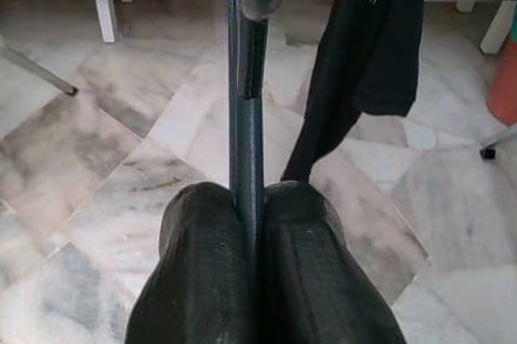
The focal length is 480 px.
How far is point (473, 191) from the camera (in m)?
1.06
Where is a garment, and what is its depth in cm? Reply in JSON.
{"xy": [364, 72], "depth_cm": 62.4}
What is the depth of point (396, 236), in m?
0.99
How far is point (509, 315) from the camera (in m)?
0.88
